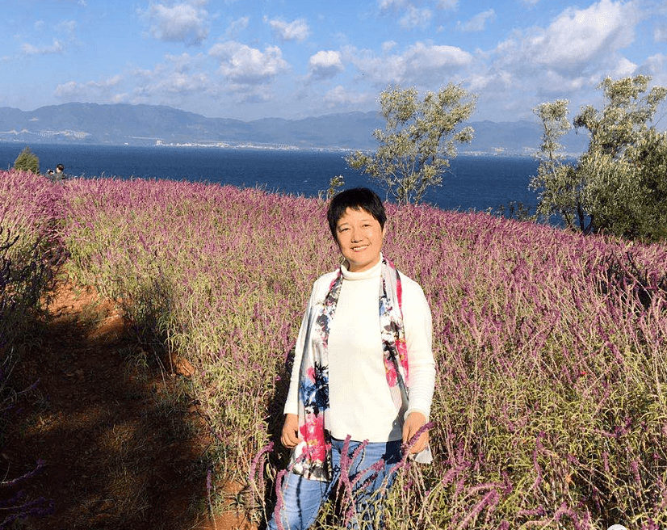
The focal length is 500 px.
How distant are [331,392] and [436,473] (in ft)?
2.36

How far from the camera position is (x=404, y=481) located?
249 centimetres

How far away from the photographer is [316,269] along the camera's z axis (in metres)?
5.36

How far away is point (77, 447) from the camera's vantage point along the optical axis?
3.69 m

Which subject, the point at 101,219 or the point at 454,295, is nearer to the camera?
the point at 454,295

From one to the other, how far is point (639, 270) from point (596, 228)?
47.3 ft

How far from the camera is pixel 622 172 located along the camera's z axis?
61.9 ft

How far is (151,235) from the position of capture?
689cm

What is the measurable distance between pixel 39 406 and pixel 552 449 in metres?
3.82

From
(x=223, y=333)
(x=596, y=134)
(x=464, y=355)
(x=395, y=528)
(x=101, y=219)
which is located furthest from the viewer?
(x=596, y=134)

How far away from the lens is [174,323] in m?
4.79

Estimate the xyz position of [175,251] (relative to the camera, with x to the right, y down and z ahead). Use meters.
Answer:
(-1.95, -0.17, 6.26)

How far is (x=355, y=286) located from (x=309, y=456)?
0.80 metres

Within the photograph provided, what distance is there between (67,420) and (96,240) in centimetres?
375

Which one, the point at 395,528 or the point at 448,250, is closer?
the point at 395,528

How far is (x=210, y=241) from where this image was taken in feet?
21.5

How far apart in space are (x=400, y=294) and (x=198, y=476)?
81.8 inches

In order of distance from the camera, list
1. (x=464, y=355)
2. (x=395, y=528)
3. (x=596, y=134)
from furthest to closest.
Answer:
(x=596, y=134)
(x=464, y=355)
(x=395, y=528)

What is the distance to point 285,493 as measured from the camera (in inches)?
92.7

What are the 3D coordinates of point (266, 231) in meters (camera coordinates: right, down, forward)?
(-1.00, -0.50, 7.49)

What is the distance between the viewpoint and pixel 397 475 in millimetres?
2344

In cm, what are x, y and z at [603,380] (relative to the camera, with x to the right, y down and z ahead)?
(175, 75, 326)

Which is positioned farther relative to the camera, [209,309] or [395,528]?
[209,309]
